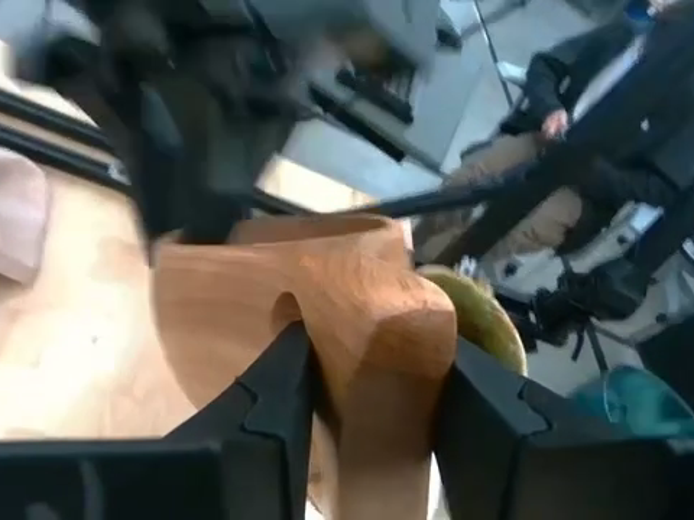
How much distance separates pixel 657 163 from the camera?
1.52m

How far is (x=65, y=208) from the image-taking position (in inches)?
19.75

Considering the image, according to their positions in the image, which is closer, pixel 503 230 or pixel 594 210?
pixel 503 230

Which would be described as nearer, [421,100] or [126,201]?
[126,201]

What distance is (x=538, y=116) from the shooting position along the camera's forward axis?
1.66 metres

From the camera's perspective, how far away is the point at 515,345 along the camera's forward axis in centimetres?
31.8

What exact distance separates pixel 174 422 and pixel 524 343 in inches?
21.52

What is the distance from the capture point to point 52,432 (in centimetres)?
37.6

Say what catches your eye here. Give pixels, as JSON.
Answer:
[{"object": "tan handled cup", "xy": [292, 312]}]

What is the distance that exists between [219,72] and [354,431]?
0.428 feet

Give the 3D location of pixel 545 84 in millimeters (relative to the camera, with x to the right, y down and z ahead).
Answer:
(692, -613, 1664)

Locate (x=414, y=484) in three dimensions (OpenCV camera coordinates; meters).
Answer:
(0.013, 0.043, 0.090)

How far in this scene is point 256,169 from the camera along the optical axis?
0.19 metres

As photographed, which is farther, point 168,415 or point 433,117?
point 433,117

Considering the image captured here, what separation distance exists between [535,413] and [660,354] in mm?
2780

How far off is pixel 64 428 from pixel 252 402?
0.41 meters

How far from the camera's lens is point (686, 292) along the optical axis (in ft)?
9.32

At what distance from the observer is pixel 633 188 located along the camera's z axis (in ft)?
5.03
